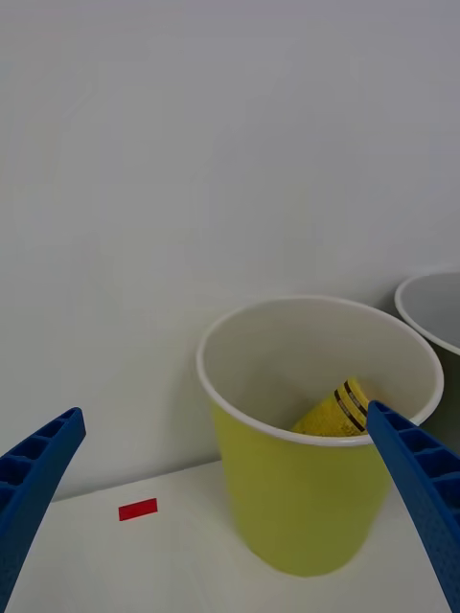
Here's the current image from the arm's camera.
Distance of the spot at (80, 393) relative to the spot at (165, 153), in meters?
0.271 m.
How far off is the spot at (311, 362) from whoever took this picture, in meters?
0.449 m.
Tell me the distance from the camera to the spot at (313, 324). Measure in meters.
0.427 m.
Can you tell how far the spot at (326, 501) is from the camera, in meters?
0.300 m.
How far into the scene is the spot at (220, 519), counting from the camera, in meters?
0.438 m.
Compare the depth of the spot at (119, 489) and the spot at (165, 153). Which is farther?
The spot at (119, 489).
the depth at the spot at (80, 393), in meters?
0.419 m.
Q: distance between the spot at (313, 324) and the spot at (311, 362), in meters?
0.052 m.
